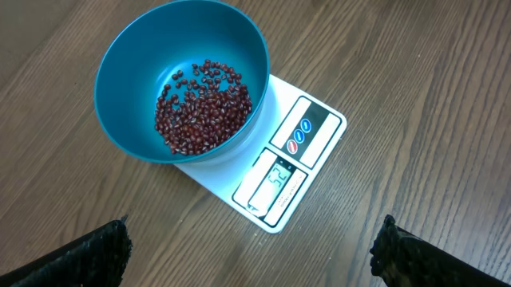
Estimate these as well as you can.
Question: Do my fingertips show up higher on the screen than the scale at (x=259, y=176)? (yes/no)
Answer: No.

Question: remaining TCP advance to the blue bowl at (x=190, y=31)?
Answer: 24.0 centimetres.

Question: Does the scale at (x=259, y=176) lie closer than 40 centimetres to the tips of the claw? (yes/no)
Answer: Yes.

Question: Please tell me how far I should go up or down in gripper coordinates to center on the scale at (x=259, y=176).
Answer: Down 8.1 centimetres.

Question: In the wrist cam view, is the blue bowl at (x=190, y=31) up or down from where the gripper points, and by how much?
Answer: Up 5.9 centimetres.

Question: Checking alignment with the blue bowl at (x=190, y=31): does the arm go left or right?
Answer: Left.

